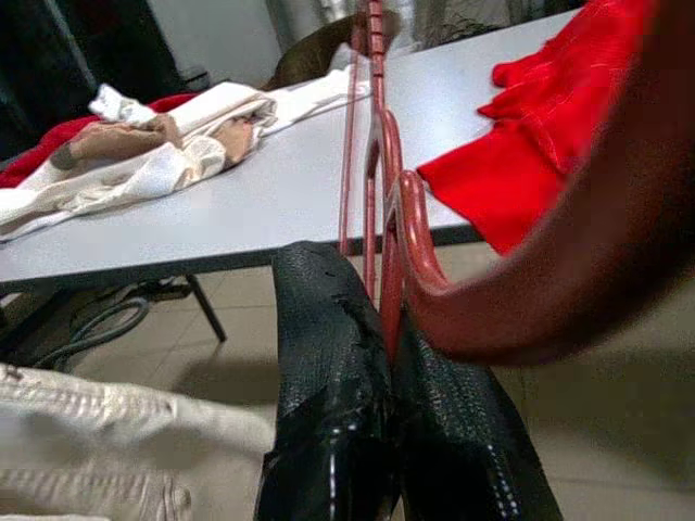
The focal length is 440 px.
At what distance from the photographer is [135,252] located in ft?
1.353

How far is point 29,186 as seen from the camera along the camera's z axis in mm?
580

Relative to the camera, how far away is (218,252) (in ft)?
1.186

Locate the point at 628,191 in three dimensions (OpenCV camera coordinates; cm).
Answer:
(3.0, -0.7, 4.6)

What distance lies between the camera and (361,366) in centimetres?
6.0

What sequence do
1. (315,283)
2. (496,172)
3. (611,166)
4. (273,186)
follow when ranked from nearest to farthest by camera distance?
1. (611,166)
2. (315,283)
3. (496,172)
4. (273,186)

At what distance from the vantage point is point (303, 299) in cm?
7.4

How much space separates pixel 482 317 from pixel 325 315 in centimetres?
2.4

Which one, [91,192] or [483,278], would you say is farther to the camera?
[91,192]

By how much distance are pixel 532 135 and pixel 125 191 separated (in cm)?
44.8

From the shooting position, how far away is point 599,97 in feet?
1.045

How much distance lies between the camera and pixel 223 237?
1.262ft

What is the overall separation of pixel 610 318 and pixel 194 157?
55.7cm

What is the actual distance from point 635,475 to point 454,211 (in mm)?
784

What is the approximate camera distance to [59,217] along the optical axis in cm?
56.4

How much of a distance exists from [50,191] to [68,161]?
0.148 feet

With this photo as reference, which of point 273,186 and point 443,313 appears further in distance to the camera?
point 273,186

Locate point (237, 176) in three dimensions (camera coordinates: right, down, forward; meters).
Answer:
(-0.125, -0.096, 0.513)

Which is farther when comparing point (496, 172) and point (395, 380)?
point (496, 172)

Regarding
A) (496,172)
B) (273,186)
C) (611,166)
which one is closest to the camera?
(611,166)

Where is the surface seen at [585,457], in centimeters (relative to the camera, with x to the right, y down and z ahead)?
(45.2, 37.2, 83.4)

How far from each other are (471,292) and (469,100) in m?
0.496

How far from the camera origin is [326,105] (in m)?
0.676
